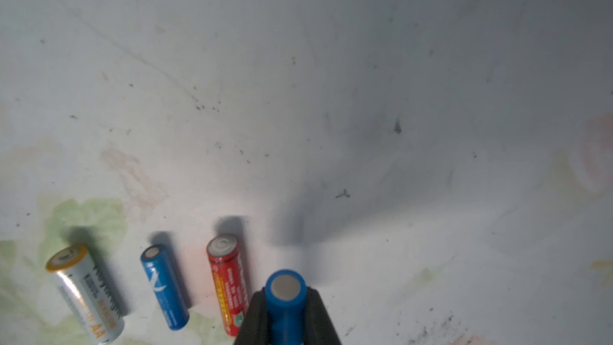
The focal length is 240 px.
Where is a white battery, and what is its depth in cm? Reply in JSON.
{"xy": [77, 277], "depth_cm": 10.3}
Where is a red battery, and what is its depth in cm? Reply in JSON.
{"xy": [223, 249], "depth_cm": 10.1}
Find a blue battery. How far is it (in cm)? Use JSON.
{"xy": [156, 264], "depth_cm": 10.4}
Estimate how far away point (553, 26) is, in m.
0.08
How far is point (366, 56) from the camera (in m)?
0.08
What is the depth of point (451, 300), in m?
0.13
